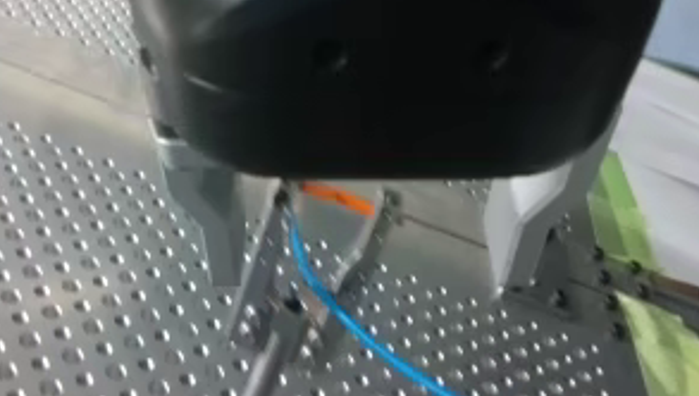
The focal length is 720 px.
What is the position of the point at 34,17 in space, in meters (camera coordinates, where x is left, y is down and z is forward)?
(0.243, -0.139, 0.559)

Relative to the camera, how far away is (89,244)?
14.77 inches

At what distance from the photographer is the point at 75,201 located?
39.9cm

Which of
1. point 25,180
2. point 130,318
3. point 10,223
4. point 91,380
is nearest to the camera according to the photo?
point 91,380

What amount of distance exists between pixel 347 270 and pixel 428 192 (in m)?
0.14

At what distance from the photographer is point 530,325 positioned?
0.46 m

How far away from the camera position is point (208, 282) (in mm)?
382

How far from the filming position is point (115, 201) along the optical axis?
411mm

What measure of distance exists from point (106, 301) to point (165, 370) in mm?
52

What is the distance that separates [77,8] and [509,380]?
45.2 cm

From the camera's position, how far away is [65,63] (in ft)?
1.71

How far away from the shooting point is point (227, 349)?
1.154ft

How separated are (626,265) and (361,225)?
0.22 metres

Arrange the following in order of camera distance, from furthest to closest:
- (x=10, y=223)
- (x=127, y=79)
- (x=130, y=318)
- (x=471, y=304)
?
(x=127, y=79) > (x=471, y=304) > (x=10, y=223) > (x=130, y=318)

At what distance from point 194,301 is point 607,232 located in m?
0.36

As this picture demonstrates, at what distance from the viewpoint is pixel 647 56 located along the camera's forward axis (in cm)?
114.0

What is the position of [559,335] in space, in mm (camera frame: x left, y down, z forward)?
(-131, 86, 456)

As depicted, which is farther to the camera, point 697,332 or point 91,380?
point 697,332

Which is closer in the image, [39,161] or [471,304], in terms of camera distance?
[39,161]

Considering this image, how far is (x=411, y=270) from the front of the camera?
45.7cm

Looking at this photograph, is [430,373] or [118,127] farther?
[118,127]

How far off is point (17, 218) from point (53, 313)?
6.8cm

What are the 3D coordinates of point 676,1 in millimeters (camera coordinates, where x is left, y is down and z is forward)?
(-546, -328, 1262)
